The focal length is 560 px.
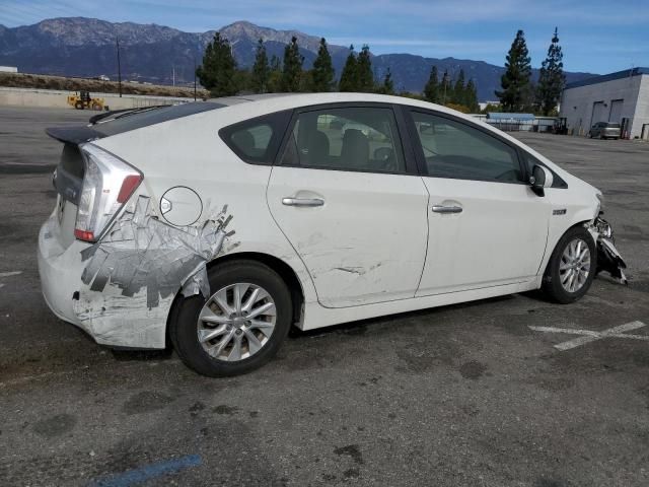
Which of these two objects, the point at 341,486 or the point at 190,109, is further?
the point at 190,109

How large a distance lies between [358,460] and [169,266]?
4.45 ft

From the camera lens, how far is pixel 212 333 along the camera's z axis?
315cm

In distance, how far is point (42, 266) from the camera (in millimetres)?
3205

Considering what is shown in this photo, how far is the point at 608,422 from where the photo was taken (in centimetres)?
302

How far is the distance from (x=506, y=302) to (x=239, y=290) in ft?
8.85

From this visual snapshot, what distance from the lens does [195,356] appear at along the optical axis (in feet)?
10.3

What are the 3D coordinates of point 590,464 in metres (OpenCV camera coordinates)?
(1.27, 1.05, 2.65)

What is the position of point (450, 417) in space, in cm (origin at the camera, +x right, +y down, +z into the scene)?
(68, 94, 300)

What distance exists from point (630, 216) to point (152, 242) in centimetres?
885

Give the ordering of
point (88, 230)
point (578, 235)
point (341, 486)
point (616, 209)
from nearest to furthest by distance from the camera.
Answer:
point (341, 486) → point (88, 230) → point (578, 235) → point (616, 209)

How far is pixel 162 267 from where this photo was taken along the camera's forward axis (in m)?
2.90

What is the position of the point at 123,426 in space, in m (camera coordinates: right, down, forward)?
(-1.01, 0.92, 2.79)

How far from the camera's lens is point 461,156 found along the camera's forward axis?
4062 mm

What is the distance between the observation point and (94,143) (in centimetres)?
301

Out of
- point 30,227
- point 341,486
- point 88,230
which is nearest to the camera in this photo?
point 341,486

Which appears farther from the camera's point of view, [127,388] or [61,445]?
[127,388]

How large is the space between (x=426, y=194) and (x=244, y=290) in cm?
135

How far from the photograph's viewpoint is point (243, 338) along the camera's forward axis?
3291 millimetres

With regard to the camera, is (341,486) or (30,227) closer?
(341,486)

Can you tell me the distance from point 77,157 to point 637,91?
66.7 m

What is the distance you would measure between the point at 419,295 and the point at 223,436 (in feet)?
5.61

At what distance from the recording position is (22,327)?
385 centimetres
